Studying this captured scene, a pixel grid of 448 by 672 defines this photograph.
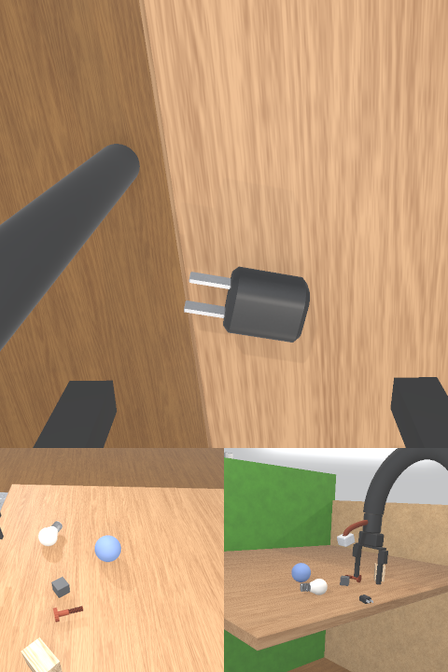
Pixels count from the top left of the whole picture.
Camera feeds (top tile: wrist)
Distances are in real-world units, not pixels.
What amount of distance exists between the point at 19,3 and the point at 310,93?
0.93 meters

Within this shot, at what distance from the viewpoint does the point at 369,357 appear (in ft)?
0.66

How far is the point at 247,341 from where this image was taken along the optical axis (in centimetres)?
20.0

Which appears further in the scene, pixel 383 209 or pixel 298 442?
pixel 298 442

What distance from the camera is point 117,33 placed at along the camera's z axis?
3.041ft

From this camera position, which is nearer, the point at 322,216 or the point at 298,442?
the point at 322,216

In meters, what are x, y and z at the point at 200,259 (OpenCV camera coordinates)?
(-0.009, 0.014, 0.187)

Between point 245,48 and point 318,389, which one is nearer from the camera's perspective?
point 245,48

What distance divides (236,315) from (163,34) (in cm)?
10.1

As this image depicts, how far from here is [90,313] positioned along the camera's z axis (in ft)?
3.76

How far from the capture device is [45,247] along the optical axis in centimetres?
53.8

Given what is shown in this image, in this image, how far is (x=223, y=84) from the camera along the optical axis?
16.4cm

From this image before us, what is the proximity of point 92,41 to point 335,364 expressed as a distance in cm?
89.4

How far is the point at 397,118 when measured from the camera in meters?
0.17

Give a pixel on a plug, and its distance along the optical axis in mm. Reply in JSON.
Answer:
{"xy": [256, 303], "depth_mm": 172}

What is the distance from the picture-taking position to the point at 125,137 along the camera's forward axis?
997 millimetres

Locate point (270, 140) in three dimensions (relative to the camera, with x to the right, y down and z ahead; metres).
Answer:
(0.017, -0.030, 0.170)

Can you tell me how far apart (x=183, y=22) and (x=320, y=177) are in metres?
0.07
